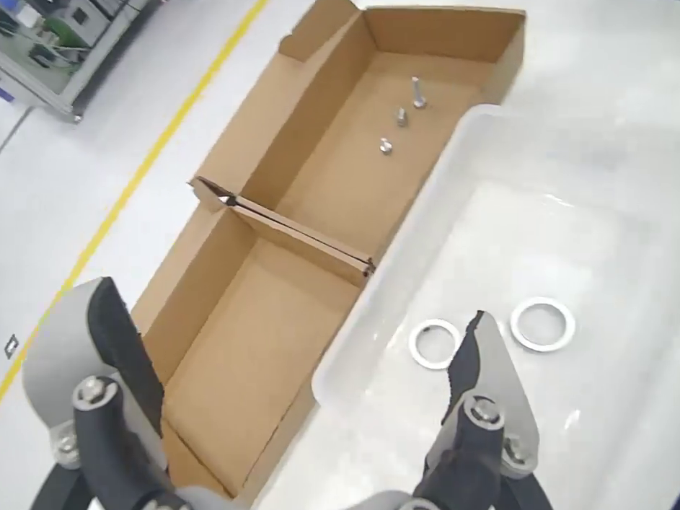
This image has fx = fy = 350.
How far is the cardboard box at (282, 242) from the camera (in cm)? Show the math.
True size ≈ 62.7 cm
Edge pixels: (170, 425), (427, 8)
Apparent size = sqrt((427 - 170)^2 + (425 - 8)^2) = 490 px
Depth = focal length * true size / apparent size = 350 * 62.7 / 490 = 44.8 cm
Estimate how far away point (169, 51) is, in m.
2.26
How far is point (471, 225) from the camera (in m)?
0.36
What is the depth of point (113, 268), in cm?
180.1
